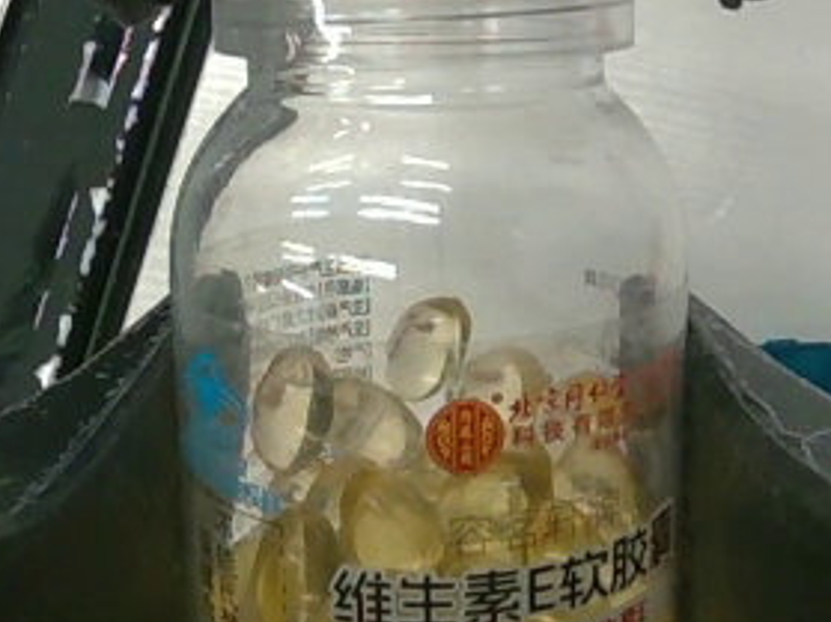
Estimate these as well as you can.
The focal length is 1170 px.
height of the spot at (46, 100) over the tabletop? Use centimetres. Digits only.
0.0
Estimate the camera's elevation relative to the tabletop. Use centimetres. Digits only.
31.2
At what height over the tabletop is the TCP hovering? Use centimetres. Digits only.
16.3
